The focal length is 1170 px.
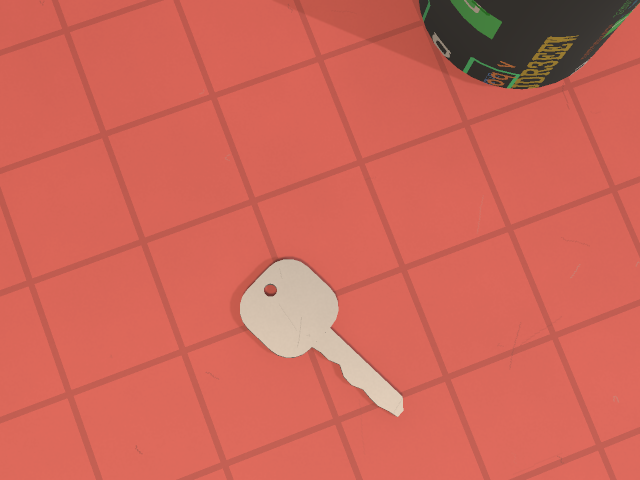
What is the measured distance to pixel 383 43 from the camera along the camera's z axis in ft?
1.226

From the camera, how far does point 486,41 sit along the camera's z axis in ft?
1.106

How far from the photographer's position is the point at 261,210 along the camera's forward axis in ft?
1.189

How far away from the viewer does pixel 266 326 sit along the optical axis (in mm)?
353

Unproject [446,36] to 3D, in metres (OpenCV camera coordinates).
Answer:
(0.039, -0.062, 0.355)

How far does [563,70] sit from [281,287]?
0.108m

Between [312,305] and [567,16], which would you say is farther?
[312,305]

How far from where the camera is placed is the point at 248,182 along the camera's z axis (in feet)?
1.193

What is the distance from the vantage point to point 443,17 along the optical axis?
1.141 ft

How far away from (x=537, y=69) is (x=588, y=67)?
3.6 centimetres

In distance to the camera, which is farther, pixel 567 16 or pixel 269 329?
pixel 269 329

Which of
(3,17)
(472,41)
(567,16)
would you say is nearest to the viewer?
(567,16)

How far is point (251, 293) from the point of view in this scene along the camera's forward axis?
0.355 metres

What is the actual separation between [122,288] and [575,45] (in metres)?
0.152

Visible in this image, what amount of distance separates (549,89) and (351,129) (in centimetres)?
6.5

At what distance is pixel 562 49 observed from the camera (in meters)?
0.331

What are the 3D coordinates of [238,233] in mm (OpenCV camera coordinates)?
(-25, -2, 361)
